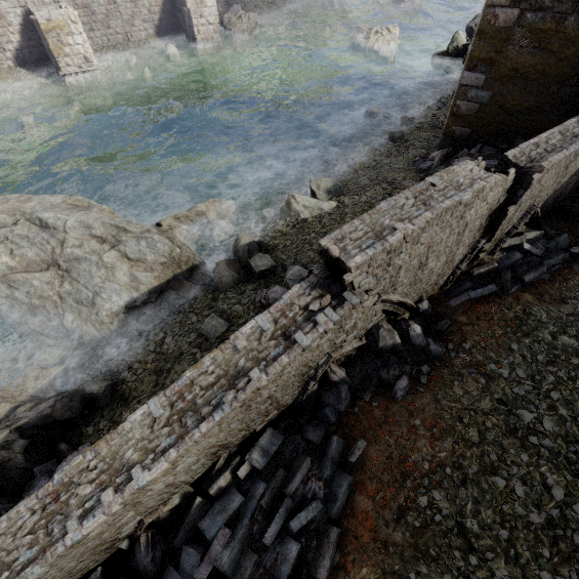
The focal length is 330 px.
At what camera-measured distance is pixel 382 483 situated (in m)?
5.71

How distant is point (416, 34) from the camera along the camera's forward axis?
2687 centimetres

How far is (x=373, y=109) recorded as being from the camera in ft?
56.3

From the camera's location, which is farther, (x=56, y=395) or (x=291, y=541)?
(x=56, y=395)

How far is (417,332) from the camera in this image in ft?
22.5

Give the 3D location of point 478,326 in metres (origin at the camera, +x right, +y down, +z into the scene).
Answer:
(4.26, 0.82, 7.22)

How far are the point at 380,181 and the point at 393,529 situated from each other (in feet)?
35.1

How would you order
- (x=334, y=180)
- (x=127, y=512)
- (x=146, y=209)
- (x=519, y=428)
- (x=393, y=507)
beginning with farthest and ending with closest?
(x=146, y=209) > (x=334, y=180) > (x=519, y=428) > (x=393, y=507) > (x=127, y=512)

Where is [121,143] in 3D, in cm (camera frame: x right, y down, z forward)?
(-960, -838, 1915)

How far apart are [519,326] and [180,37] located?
30.7m

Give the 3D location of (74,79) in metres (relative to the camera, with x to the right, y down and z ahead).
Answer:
(-14.07, -13.83, 21.97)

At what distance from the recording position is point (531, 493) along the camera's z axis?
5.36 m

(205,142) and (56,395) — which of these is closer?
(56,395)

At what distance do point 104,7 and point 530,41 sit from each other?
88.9ft

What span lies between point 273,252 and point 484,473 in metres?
7.86

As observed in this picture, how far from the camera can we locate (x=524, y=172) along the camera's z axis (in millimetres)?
6716

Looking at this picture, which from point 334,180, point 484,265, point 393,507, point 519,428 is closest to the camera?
point 393,507

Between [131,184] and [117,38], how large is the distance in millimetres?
15643

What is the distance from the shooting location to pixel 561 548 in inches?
194

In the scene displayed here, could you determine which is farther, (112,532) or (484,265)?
(484,265)

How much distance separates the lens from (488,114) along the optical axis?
1100cm

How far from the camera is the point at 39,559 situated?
4276 mm

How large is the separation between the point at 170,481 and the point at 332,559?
2.80 m
